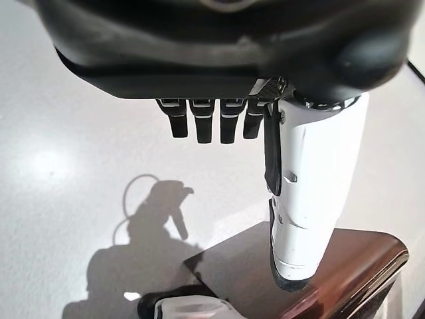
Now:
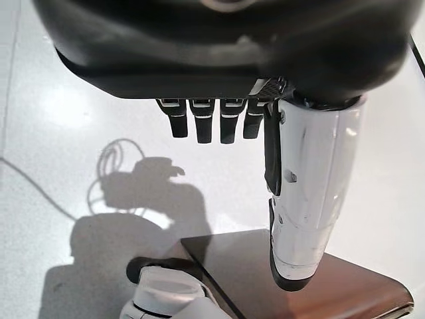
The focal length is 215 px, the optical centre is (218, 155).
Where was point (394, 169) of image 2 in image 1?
[370, 121]
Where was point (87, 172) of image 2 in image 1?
[69, 229]
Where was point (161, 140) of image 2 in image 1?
[133, 172]
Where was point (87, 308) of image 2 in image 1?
out of view
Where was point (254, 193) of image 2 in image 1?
[243, 191]
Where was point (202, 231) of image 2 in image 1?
[203, 246]
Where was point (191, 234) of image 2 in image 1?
[193, 253]
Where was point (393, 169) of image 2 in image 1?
[369, 121]
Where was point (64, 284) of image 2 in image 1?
out of view
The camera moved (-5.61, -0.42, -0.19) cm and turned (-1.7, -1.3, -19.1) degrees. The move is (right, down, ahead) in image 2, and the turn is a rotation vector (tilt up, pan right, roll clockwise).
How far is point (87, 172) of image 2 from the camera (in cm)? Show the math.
In image 1: (69, 229)
Lens distortion: small
Corrected for the turn = (69, 229) rotated by (1.7, 1.3, 19.1) degrees = (62, 170)
Disparity in x = 62 - 87 = -25 px
Pixels from centre = 62 - 218 = -156 px
Depth = (focal length * move right - pixels from centre * move ahead) / disparity = (215 * (-5.61) - (-156) * (-0.19)) / (-25) = (-1206.15 - 29.64) / (-25) = -1235.79 / (-25) = 49.4 cm
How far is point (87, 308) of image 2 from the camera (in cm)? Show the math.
In image 1: out of view, so can't triangulate
Estimated depth ≈ 44.6 cm
